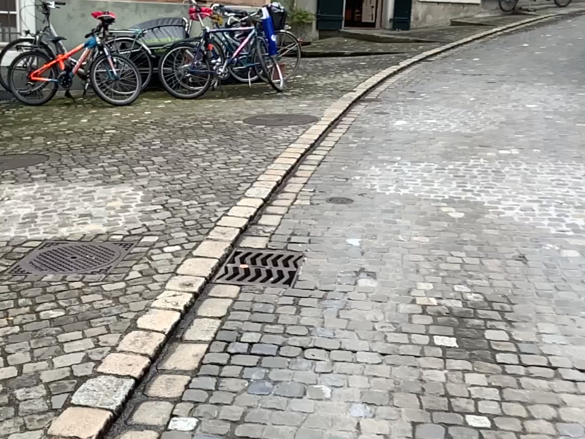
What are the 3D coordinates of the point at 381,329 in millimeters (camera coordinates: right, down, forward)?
(361, 445, 3405)

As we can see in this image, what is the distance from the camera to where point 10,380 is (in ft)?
9.29

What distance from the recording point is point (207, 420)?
268 cm

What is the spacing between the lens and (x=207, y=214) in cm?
476

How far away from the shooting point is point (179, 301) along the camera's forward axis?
352cm

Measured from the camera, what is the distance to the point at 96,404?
105 inches

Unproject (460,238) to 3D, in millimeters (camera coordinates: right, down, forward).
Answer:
(909, 103, 4547)

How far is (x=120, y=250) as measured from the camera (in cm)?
417

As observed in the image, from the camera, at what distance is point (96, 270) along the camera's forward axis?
3.89 metres

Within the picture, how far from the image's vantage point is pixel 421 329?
342 cm

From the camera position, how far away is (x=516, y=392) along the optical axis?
9.64ft

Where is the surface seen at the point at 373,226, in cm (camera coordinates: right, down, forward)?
(45, 4, 469)
